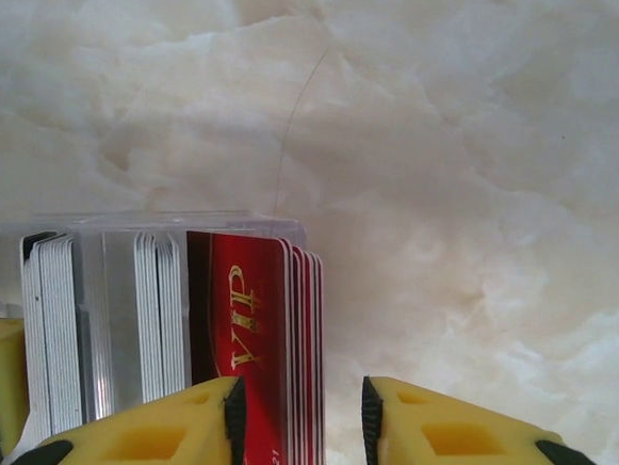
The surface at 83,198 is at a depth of 17.0 centimeters.
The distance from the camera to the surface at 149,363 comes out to 10.3 centimeters.
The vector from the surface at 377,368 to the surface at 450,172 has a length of 8.5 centimeters.
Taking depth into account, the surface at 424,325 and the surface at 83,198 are 15.0 centimeters apart.
